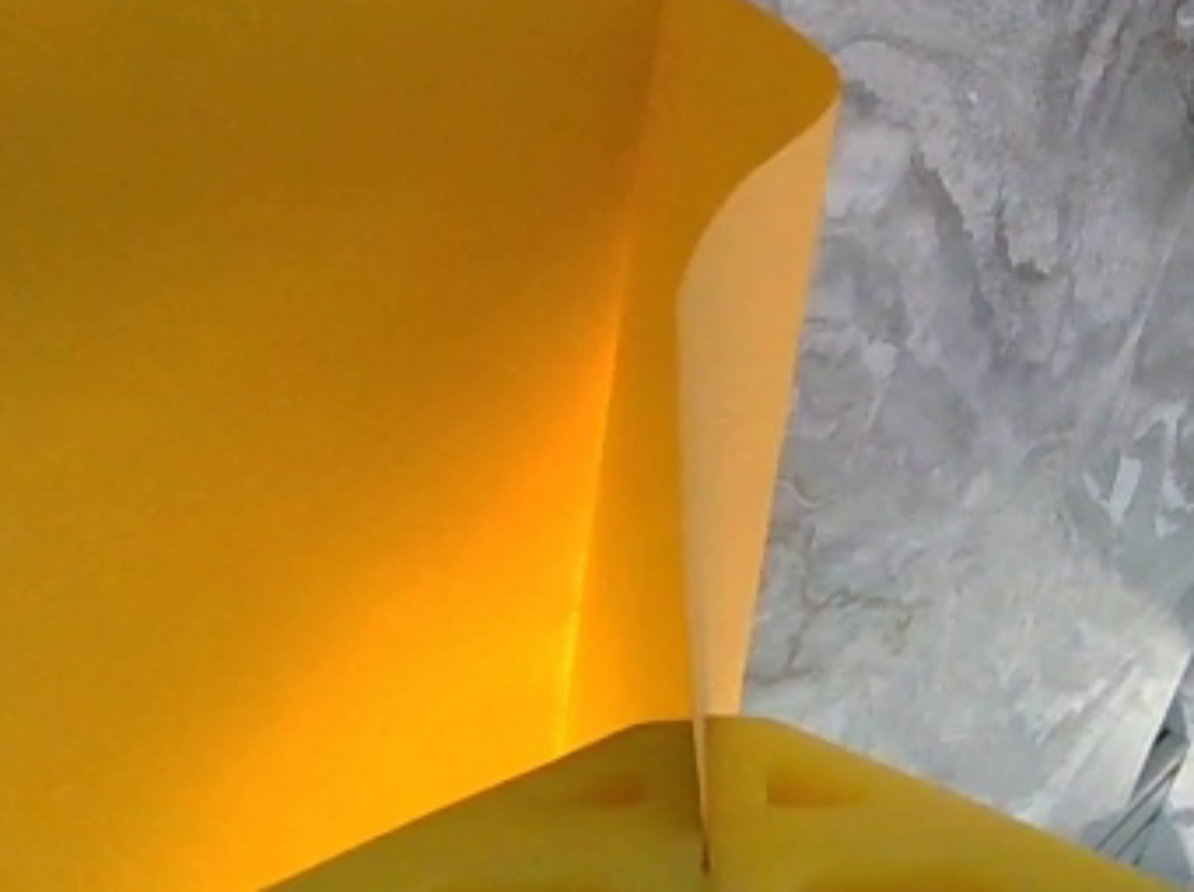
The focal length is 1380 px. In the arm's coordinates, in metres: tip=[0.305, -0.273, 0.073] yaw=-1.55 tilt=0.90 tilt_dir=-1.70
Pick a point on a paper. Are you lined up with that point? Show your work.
Paper: at (169, 487)
Spot straight below the gripper: (211, 463)
Error right in the picture ~ -0.004 m
Error up in the picture ~ -0.001 m
Picture right, in the arm's axes = (cos(yaw), sin(yaw)) = (cos(-1.55), sin(-1.55)) = (0.021, -1.000)
Picture up, in the arm's axes = (-sin(yaw), cos(yaw)) = (1.000, 0.021)
Move = error right * picture right + error up * picture up = -0.004 * (0.021, -1.000) + (-0.001) * (1.000, 0.021) = (-0.001, 0.004) m
Goal = tip + move = (0.305, -0.273) + (-0.001, 0.004) = (0.304, -0.269) m
Length of the move = sqrt((-0.001)**2 + 0.004**2) = 0.004 m
Lined up (within 0.02 m)? 0.004 < 0.02, so yes
